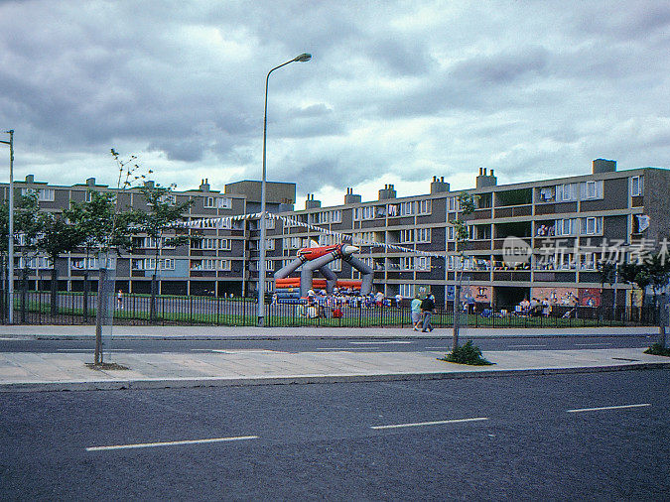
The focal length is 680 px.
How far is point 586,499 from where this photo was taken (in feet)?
20.5

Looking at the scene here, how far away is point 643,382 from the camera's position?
15104 millimetres

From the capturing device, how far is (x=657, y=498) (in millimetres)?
6351

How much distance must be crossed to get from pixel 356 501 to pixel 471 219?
186 feet

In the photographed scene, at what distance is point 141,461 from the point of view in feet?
22.2

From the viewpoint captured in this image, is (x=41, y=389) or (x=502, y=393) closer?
(x=41, y=389)

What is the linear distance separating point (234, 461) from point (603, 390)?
9.20 m

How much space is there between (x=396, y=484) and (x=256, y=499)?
4.58 feet

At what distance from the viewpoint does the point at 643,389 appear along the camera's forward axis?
13924 mm

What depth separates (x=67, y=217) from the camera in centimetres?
3093

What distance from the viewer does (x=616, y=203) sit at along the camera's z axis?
49098 mm

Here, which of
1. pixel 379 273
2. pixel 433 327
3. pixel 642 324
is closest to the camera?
pixel 433 327

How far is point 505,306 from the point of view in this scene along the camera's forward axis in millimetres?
58960

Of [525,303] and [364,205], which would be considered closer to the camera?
[525,303]

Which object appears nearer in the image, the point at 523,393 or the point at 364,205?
the point at 523,393

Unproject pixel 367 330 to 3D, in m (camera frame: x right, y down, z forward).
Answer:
(1.43, 3.50, 29.85)

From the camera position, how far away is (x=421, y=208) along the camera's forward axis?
66.7 metres

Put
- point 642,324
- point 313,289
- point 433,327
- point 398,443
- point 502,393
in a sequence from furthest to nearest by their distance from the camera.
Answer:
point 313,289 > point 642,324 > point 433,327 > point 502,393 > point 398,443

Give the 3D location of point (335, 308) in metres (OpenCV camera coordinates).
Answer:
(0.05, 3.06, 36.47)

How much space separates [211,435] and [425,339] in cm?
1929

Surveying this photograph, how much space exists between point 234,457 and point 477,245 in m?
55.5

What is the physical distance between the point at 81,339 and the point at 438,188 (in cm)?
5111

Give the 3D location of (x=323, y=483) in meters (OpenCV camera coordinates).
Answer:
(-0.11, 2.16, 6.32)
